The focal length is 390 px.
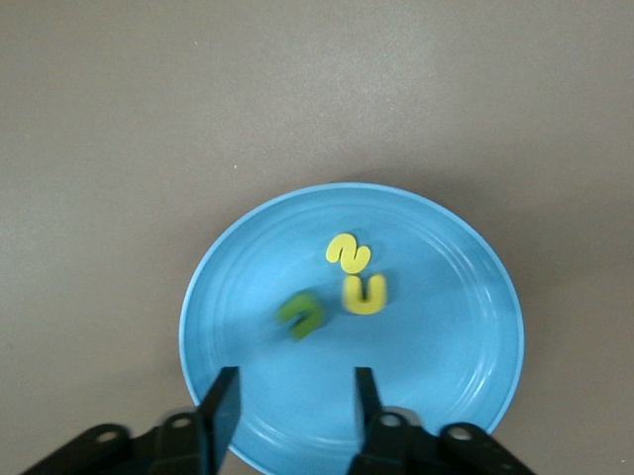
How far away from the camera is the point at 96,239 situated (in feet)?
0.779

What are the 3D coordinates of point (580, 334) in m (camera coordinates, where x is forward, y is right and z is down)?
(0.235, 0.160, 0.057)

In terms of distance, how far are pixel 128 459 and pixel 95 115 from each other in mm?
193

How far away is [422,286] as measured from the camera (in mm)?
226

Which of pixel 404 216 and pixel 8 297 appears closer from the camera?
pixel 404 216

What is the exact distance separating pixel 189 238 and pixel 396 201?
126mm

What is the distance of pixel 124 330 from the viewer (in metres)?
0.250

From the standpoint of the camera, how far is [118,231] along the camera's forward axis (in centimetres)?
23.5

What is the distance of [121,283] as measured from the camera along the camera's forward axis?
0.243 m

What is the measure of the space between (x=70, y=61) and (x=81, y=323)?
160mm

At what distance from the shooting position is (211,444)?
12.0 cm

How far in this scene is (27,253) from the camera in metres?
0.242

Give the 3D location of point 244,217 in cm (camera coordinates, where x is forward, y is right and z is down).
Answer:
(20.3, -4.0, -1.3)

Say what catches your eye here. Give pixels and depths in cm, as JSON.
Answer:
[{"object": "round mid-blue plate", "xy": [435, 337], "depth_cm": 23.3}]

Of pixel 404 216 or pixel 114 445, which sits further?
pixel 404 216

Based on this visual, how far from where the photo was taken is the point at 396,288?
0.228 meters

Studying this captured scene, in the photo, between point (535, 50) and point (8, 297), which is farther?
point (8, 297)

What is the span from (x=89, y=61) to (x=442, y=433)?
0.250 m
